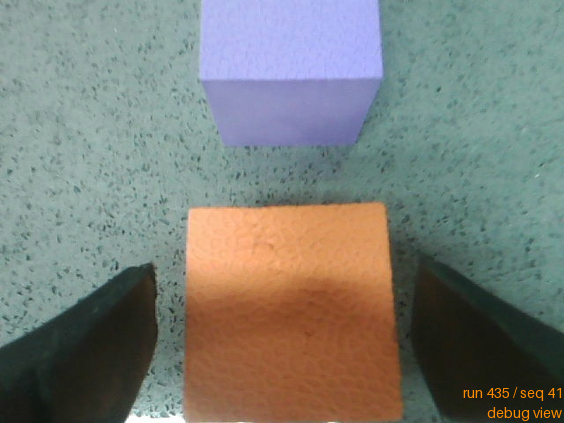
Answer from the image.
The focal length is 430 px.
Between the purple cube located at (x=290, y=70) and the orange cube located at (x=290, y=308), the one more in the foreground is the orange cube.
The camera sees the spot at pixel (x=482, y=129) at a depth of 0.201 m.
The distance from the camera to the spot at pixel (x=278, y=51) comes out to 0.145 m.
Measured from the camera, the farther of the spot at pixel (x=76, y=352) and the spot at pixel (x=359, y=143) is the spot at pixel (x=359, y=143).
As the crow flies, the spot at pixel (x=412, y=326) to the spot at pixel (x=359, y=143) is 0.109 m.
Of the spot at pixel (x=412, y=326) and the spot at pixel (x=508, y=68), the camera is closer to the spot at pixel (x=412, y=326).
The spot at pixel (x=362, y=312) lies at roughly 0.122 m from the camera.
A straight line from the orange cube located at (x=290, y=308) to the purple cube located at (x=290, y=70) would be 0.076 m long.
